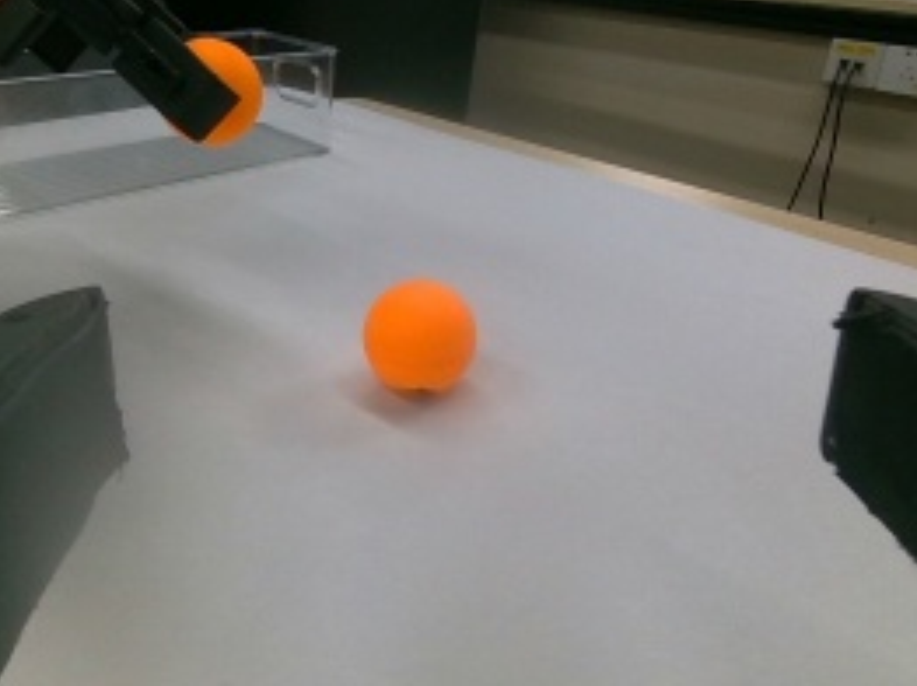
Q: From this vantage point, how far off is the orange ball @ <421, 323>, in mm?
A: Estimated at 250 mm.
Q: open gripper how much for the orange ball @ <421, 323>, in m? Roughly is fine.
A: 0.04 m
